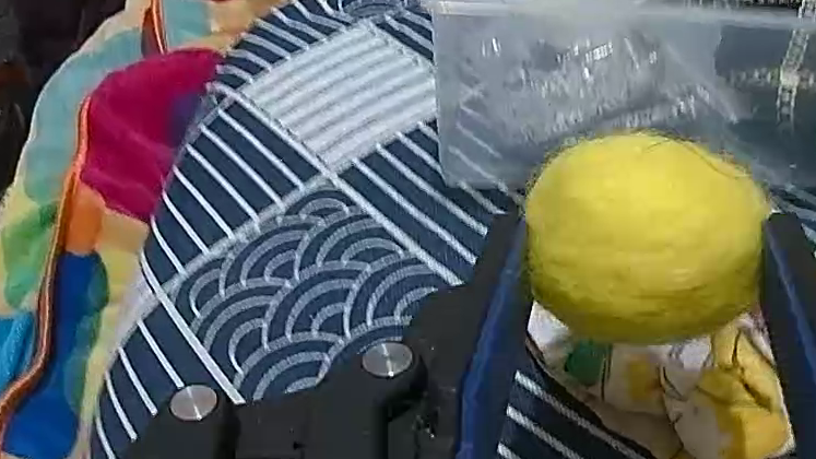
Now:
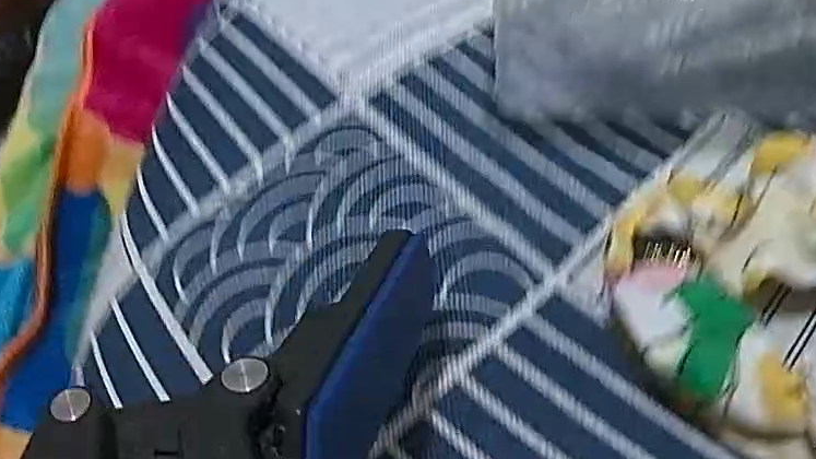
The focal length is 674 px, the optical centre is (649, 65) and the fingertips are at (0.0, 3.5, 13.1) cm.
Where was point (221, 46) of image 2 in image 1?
[218, 128]
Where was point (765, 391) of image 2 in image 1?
[632, 380]
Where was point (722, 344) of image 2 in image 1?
[600, 345]
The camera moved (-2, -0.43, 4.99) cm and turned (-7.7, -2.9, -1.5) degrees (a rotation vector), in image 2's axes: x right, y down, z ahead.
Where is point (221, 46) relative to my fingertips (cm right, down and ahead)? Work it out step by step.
In image 1: (218, 128)
Lens distortion: too large to triangulate
Depth ~ 18.2 cm
Right of the camera ~ -13.6 cm
Down from the camera ~ -0.6 cm
Offset = (right, down, depth) - fingertips = (-13.6, -0.6, 18.2) - (0.0, 3.5, 13.1) = (-13.6, -4.1, 5.1) cm
If I closed now, would that point be between the fingertips? no
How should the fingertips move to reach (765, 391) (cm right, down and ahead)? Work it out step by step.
In image 1: (632, 380)
Lens distortion: large, but it mostly cancels out here
Without the rotation = (632, 380) rotated by (7.7, 2.9, 1.5) degrees = (659, 275)
Disparity in y = 275 - 391 = -116 px
Pixels from centre = 275 - 65 = 210 px
Depth = (focal length * move down - pixels from centre * move ahead) / disparity = (674 * (-0.43) - 210 * 4.99) / (-116) = (-289.82 - 1047.9) / (-116) = -1337.72 / (-116) = 11.5 cm
Right of the camera ~ 2.2 cm
Down from the camera ~ 6.1 cm
Offset = (right, down, depth) - fingertips = (2.2, 6.1, 11.5) - (0.0, 3.5, 13.1) = (2.2, 2.6, -1.6) cm
If I closed now, would that point be between the fingertips? no
